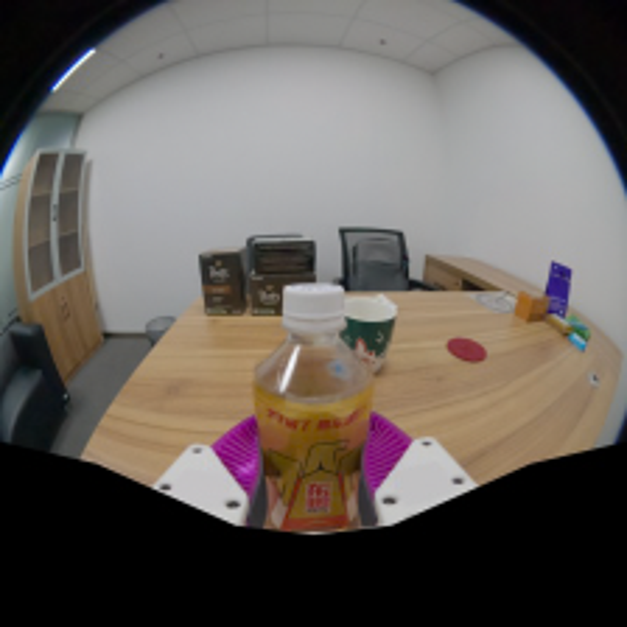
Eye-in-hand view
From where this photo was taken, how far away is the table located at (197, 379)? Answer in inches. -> Roughly 12.8in.
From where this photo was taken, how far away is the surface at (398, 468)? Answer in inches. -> Roughly 3.0in.
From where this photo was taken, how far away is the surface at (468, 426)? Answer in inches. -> Roughly 9.2in.
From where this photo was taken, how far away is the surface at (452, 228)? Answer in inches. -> Roughly 67.7in.
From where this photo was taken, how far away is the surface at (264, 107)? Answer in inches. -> Roughly 47.5in.
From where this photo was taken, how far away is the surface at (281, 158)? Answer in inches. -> Roughly 54.6in.
